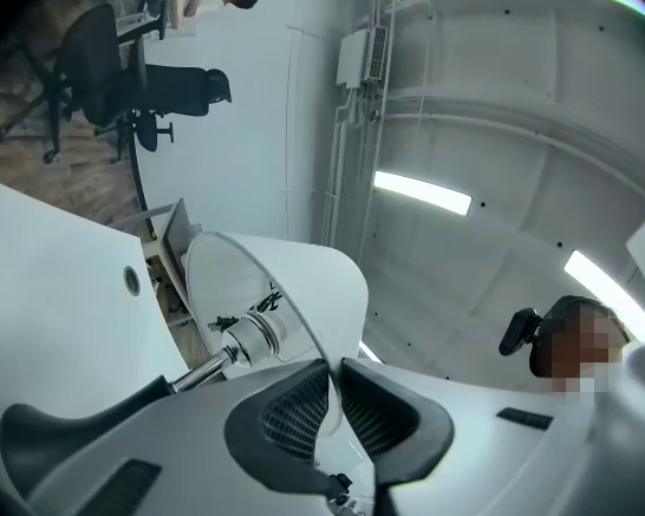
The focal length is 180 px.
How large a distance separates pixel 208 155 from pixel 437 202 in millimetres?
2835

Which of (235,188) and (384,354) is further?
(384,354)

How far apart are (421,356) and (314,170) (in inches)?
161.90

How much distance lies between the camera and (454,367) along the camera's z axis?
2.43 meters

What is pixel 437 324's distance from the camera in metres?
2.66

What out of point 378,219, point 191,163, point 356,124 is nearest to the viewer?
point 191,163

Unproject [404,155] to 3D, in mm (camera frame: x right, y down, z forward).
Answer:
(1267, -1639, 2454)

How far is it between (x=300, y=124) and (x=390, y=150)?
59.10 inches

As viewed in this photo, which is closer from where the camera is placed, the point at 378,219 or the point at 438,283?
the point at 438,283

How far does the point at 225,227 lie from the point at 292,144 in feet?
5.43

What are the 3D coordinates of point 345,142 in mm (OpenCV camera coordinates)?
(321, -1709, 2377)

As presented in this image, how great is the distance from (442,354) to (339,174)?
3.64 metres

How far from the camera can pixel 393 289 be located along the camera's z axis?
3.39 m

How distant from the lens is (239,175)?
2.37m

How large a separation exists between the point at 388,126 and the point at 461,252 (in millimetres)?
2286

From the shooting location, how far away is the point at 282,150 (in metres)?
2.54

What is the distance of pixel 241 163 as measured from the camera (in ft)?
7.59

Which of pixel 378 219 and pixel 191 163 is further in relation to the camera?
pixel 378 219

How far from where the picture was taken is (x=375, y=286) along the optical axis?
385.1 centimetres

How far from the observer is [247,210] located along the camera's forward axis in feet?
8.77

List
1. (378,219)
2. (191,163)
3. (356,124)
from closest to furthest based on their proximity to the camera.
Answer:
(191,163)
(356,124)
(378,219)

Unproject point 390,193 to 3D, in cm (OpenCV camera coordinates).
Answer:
(118.6, -116.2, 294.7)

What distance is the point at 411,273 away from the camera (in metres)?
2.97
